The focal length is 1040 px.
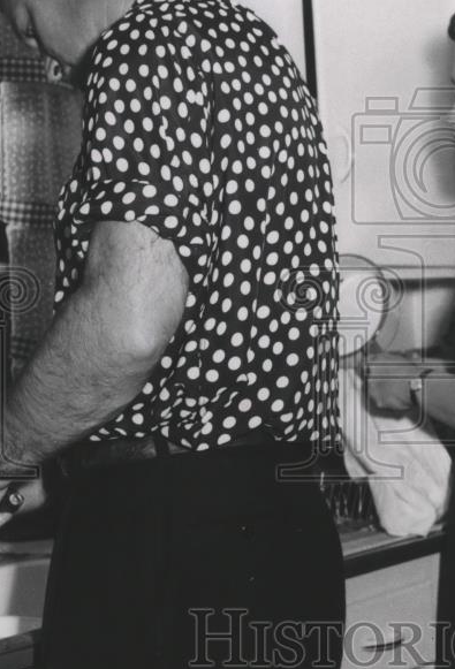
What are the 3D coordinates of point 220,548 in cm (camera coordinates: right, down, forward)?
(-1, 23, 113)

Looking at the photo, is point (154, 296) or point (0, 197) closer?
point (154, 296)

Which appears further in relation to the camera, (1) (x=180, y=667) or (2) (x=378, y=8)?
(2) (x=378, y=8)

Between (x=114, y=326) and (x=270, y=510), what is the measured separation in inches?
11.3

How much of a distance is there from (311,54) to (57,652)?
1.06 meters

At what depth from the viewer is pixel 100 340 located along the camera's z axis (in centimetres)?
104

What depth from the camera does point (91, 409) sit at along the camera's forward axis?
1.08 metres

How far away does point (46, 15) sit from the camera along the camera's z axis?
1260mm

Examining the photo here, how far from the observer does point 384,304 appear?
1.73 m

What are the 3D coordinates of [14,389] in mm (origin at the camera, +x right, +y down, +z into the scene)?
(-227, 59, 1120)

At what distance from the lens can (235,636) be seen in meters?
1.17

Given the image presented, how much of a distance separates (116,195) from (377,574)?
82cm

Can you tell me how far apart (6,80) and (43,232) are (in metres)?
0.23

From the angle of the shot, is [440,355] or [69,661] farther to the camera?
[440,355]

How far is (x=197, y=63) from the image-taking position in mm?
1084

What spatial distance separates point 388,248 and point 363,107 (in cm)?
23

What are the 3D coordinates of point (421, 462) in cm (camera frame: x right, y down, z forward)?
(31, 21, 169)

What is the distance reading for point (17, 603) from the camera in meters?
1.52

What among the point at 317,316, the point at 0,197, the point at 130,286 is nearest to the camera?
the point at 130,286

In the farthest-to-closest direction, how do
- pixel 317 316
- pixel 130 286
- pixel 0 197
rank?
pixel 0 197 > pixel 317 316 > pixel 130 286

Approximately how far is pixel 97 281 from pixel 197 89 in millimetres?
228

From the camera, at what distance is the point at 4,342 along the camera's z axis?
61.8 inches

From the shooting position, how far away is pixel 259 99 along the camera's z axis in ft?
3.72
